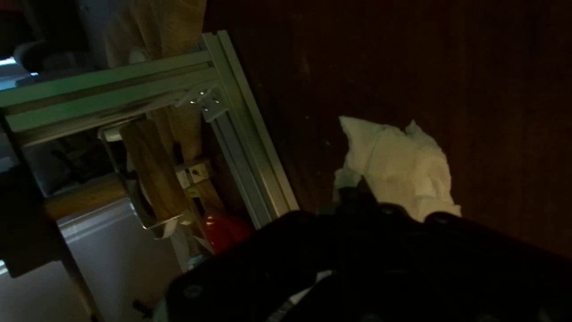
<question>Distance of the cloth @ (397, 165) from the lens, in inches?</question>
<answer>6.5</answer>
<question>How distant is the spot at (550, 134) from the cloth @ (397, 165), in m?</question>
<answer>0.134</answer>
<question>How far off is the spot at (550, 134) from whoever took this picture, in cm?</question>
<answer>22.0</answer>
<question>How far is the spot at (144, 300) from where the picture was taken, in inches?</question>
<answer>76.5</answer>
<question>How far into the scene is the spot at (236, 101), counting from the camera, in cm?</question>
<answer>43.9</answer>
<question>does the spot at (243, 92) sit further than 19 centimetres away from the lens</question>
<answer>Yes.</answer>
